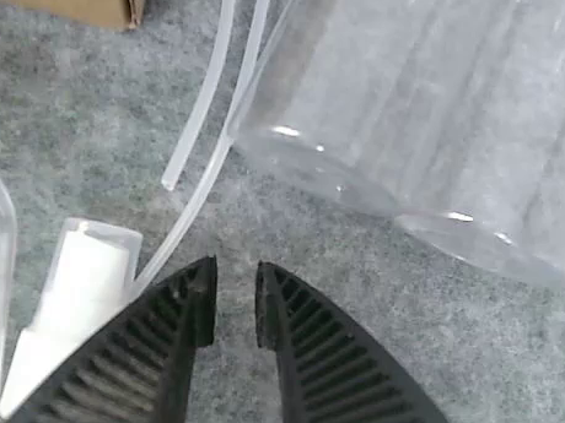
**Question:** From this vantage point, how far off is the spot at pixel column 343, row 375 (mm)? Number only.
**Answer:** 95

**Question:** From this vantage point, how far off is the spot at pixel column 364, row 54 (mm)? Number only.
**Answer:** 144

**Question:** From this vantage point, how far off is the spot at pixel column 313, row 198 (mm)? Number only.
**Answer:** 141

